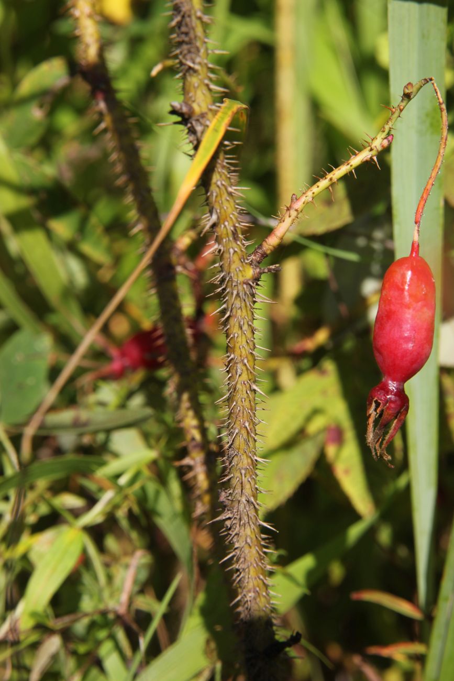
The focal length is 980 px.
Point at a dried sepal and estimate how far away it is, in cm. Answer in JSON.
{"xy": [385, 417], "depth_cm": 13.4}
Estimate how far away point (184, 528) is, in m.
0.201
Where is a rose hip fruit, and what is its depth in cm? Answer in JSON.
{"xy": [404, 323], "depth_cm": 13.0}
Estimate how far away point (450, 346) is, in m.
0.195
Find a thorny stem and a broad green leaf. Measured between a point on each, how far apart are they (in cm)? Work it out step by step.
Thorny stem: at (340, 173), depth ≈ 12.5 cm
Broad green leaf: at (322, 415), depth ≈ 20.7 cm
Offset in the image plane ≈ 3.8 cm
Depth offset = 20.7 − 12.5 = 8.2 cm
Straight-line distance = √(offset in the image plane² + depth offset²) = √(3.8² + 8.2²) = 9.0 cm
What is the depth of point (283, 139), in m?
0.286
